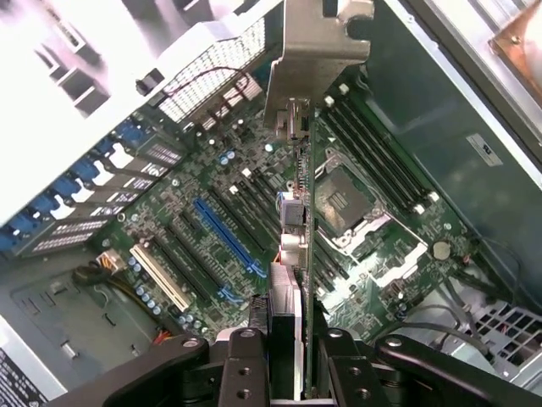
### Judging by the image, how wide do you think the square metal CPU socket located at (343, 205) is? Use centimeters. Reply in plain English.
roughly 5.8 centimeters

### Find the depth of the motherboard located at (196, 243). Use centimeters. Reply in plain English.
It's about 36.1 centimeters away.

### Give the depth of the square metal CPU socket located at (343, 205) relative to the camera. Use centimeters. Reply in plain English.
36.0 centimeters from the camera.

